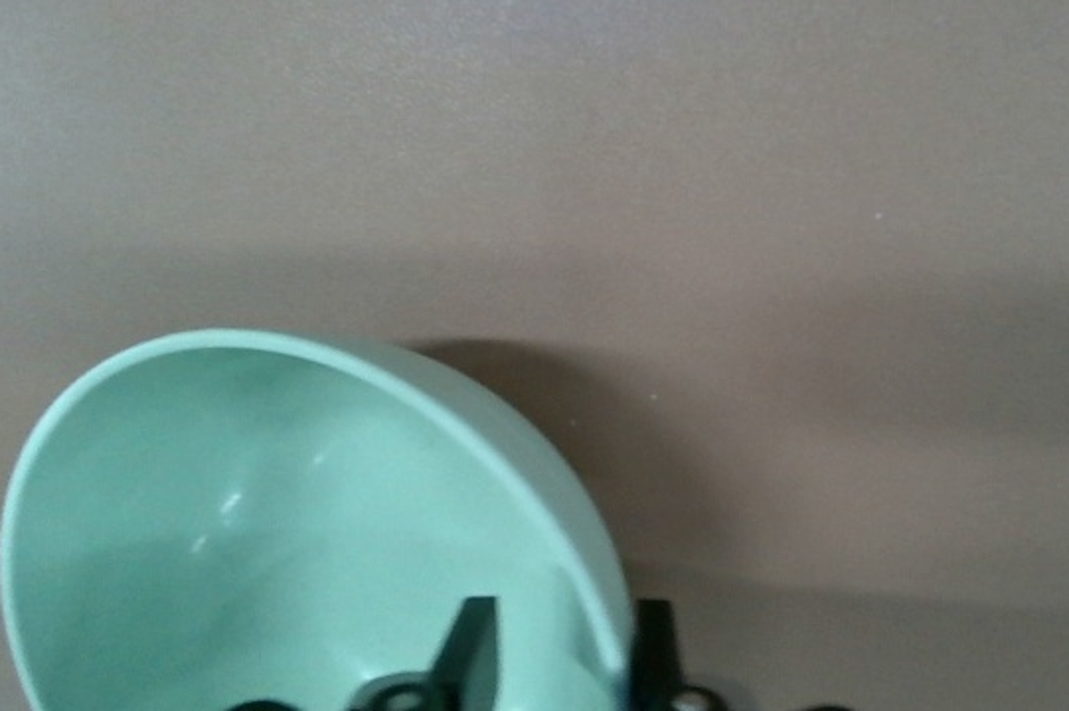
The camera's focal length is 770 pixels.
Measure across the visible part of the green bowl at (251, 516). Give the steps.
Physical size ≈ 12.3 cm
Opposite edges: (1, 535), (631, 618)
Size in the image = √((631 - 1)² + (618 - 535)²) = 635 px
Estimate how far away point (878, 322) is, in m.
0.160
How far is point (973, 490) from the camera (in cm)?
16.2
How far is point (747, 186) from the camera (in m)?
0.160
